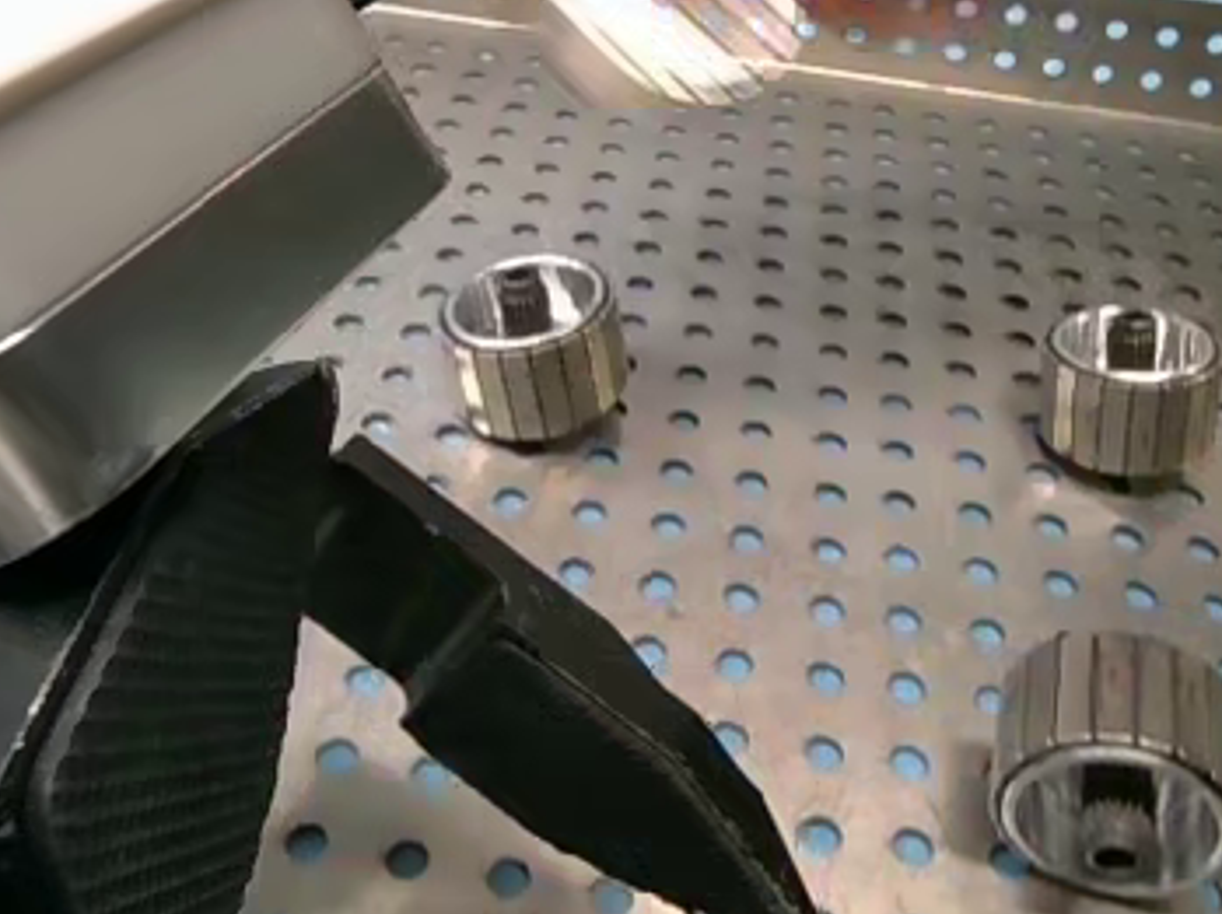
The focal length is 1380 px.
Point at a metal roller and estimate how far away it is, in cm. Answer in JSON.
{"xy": [530, 327], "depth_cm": 26.4}
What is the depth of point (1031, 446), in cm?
27.2
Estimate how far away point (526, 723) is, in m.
0.143
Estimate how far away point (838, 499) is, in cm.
25.5
